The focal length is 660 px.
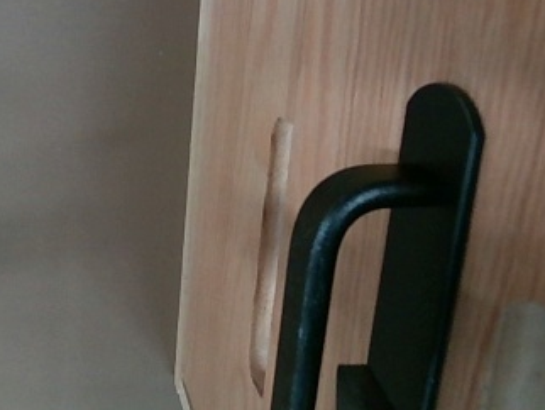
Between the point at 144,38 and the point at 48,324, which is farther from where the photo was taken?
the point at 48,324

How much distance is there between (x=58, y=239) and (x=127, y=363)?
0.345ft

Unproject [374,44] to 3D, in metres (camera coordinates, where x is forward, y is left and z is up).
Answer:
(0.189, -0.029, 0.046)

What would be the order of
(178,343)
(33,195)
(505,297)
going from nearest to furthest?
(505,297) < (33,195) < (178,343)

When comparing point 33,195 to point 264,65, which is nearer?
point 264,65

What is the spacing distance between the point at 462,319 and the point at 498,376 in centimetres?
1.5

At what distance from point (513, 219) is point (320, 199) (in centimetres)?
4.2

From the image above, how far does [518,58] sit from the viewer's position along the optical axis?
13.5cm

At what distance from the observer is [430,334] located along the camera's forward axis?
0.165 m

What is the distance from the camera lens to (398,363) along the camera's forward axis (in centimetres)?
18.0

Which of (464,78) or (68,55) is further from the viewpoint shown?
(68,55)

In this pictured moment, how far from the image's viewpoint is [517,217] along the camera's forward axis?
139 mm

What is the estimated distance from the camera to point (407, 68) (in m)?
0.174

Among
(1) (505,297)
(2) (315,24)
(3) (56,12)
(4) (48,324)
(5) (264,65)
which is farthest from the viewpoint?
(4) (48,324)

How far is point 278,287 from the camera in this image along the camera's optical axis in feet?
0.877

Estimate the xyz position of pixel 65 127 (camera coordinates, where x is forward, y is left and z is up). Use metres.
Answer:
(0.383, 0.125, 0.046)

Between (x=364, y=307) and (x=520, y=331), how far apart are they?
65 mm

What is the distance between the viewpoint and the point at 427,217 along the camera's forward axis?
0.164m

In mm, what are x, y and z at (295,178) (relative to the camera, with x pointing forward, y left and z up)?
(251, -8, 10)

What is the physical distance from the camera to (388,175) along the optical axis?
159mm

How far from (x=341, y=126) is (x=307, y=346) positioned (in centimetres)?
7.5

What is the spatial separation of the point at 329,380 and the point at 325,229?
3.45 inches

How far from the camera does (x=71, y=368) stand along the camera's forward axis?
443 millimetres
